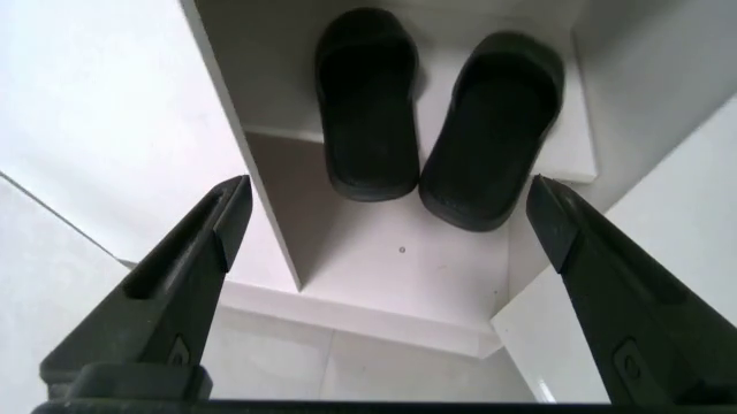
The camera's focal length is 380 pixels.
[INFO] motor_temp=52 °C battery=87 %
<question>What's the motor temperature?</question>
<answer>The motor temperature is 52 °C.</answer>
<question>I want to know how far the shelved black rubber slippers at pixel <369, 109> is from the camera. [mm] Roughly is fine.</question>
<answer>Seen from the camera, the shelved black rubber slippers at pixel <369, 109> lies at a depth of 296mm.</answer>
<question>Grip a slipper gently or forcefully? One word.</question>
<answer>Gently</answer>
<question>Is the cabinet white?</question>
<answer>Yes, it's white.</answer>
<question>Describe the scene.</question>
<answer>A pair of black slippers sits side by side inside an open white cabinet or shelf unit. Two dark gripper fingers reach in from the lower left and lower right. A pale tiled floor is visible below and to the left.</answer>
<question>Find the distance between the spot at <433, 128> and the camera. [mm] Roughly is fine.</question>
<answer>The depth of the spot at <433, 128> is 301mm.</answer>
